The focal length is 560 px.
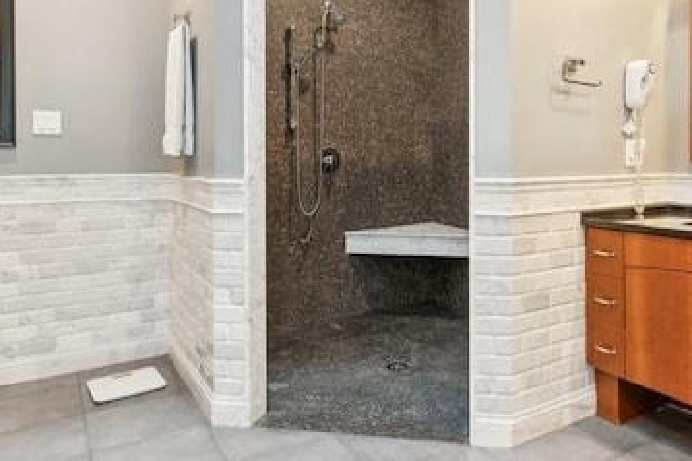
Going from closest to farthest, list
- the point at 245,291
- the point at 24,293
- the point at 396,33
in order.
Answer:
1. the point at 245,291
2. the point at 24,293
3. the point at 396,33

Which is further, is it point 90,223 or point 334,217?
point 334,217

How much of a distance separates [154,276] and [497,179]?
7.03 feet

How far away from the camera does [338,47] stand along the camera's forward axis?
376cm

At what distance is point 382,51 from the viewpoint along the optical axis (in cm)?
390

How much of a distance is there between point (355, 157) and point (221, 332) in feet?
5.65

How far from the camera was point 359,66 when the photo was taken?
3848mm

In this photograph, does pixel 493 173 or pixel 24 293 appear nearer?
pixel 493 173

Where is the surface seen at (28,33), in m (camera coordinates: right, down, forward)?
(-1.57, -1.02, 3.07)

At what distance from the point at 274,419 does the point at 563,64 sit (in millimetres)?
1984

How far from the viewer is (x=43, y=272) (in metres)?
3.26

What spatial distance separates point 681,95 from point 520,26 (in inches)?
40.3

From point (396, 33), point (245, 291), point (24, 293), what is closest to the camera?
point (245, 291)

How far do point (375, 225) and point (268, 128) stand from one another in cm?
101

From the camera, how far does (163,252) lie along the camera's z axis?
3.47m

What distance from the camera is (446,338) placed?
11.5ft

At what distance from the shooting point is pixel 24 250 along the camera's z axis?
3215mm

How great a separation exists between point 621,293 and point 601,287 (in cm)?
10

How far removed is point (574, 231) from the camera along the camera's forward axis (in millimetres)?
2329

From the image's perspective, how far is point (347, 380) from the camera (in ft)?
9.78

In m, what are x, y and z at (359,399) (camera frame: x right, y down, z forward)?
(0.09, 0.78, 2.76)

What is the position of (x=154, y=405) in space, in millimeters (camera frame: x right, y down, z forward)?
(-842, 784, 2890)

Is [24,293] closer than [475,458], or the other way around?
[475,458]
